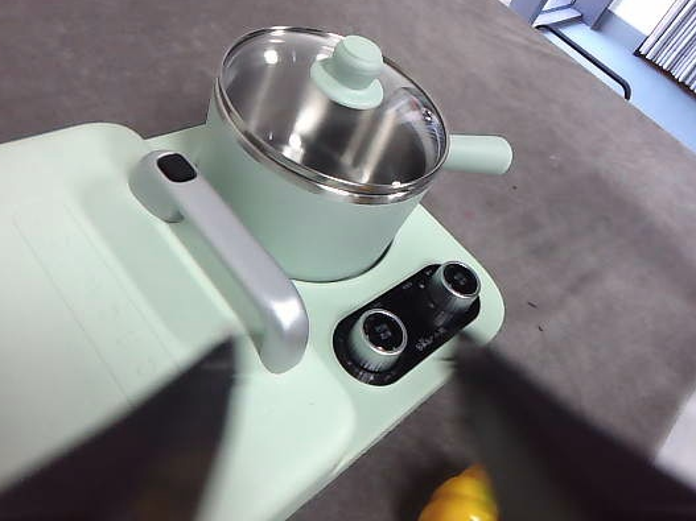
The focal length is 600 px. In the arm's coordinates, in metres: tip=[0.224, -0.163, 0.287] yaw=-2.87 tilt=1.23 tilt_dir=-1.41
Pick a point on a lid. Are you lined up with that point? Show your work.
Lid: pixel (357, 71)
Spot straight below the gripper: below the picture
Error right in the picture ≈ 0.025 m
Error up in the picture ≈ 0.253 m
Picture right, in the arm's axes = (cos(yaw), sin(yaw)) = (cos(-2.87), sin(-2.87)) = (-0.963, -0.268)
Picture up, in the arm's axes = (-sin(yaw), cos(yaw)) = (0.268, -0.963)
Move = error right · picture right + error up · picture up = 0.025 · (-0.963, -0.268) + 0.253 · (0.268, -0.963) = (0.044, -0.250) m
Goal = tip + move = (0.224, -0.163) + (0.044, -0.250) = (0.268, -0.413) m
Distance to move = √(0.044² + (-0.250)²) = 0.254 m
Lined up (within 0.02 m)? 0.254 ≥ 0.02, so no
